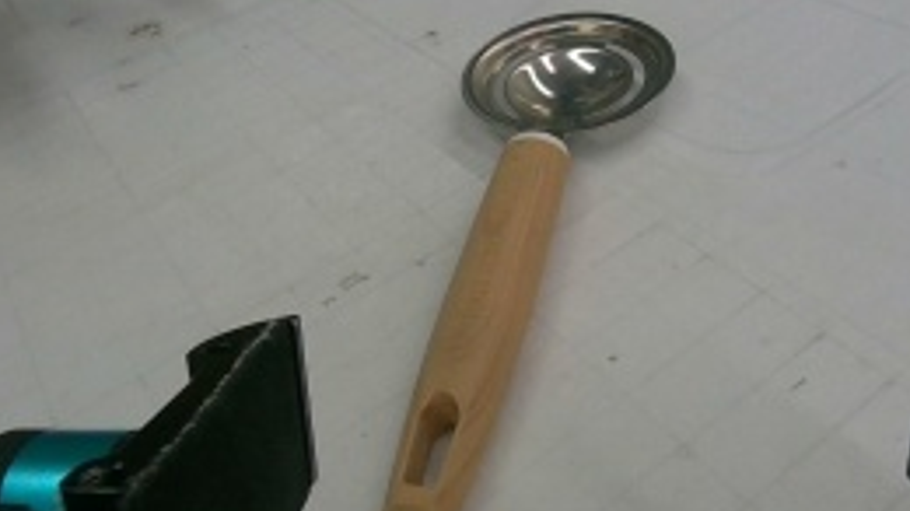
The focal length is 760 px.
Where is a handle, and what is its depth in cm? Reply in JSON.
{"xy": [467, 369], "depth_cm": 17.7}
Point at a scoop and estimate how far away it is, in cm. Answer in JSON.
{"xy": [575, 68], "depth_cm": 27.4}
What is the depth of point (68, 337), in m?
0.229
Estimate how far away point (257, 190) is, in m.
0.264
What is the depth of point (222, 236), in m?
0.250
